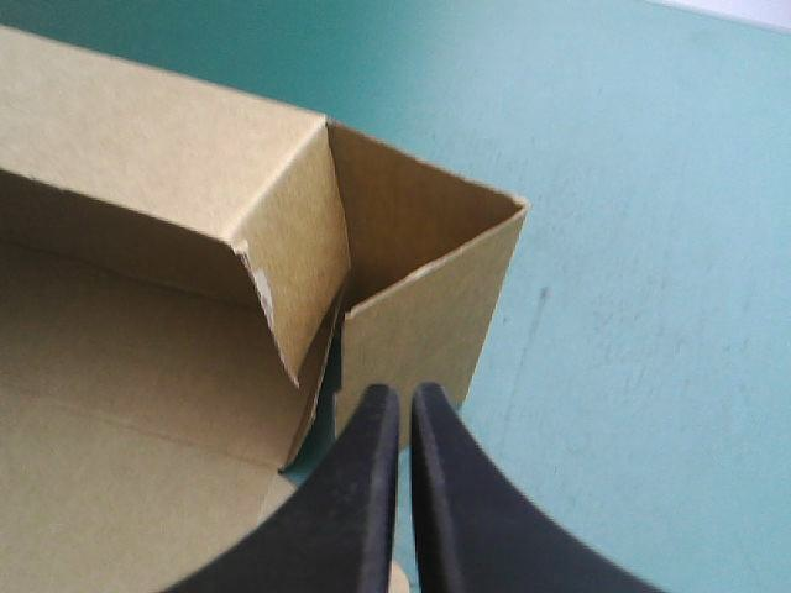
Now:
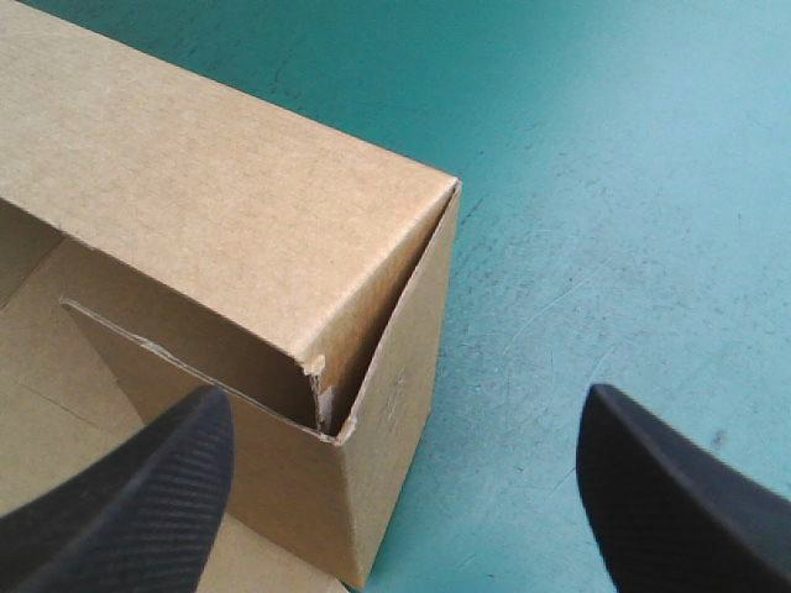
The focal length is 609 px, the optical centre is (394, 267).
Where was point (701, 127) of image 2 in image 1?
[495, 80]
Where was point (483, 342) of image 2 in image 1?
hidden
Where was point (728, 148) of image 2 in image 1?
[516, 92]
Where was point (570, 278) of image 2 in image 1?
hidden
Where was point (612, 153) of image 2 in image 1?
[434, 109]
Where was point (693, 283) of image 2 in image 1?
[509, 191]
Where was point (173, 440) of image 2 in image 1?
on the gripper
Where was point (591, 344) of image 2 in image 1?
hidden
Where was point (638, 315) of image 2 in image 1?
hidden
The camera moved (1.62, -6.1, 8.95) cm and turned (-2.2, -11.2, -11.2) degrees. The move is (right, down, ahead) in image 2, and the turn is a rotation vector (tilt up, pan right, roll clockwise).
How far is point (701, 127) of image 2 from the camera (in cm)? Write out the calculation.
Match in image 1: (495, 80)
Lens distortion: small
Without the rotation = (495, 80) rotated by (2.2, 11.2, 11.2) degrees = (665, 79)
Shift in y = 79 - 127 = -48 px
Pixels from centre = 79 - 267 = -188 px
Depth = (focal length * move down - pixels from centre * move ahead) / shift = (609 * (-6.1) - (-188) * 8.95) / (-48) = (-3714.9 - (-1682.6)) / (-48) = -2032.3 / (-48) = 42.3 cm
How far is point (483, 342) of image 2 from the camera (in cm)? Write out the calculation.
Match in image 1: hidden, so can't triangulate
Depth by eye ≈ 37.1 cm
